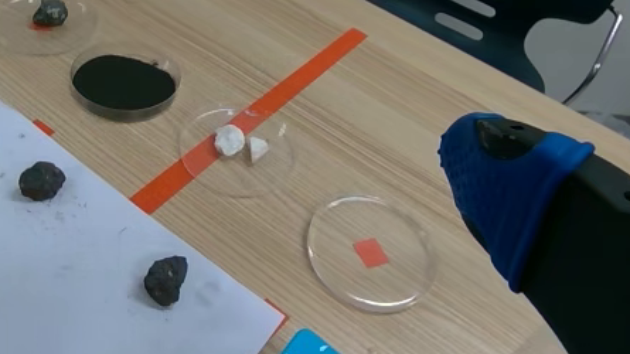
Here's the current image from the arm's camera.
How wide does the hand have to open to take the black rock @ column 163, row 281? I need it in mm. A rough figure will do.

21

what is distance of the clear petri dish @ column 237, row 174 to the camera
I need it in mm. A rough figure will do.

417

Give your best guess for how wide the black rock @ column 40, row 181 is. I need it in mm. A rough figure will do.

28

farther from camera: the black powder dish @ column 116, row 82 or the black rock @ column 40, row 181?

black powder dish

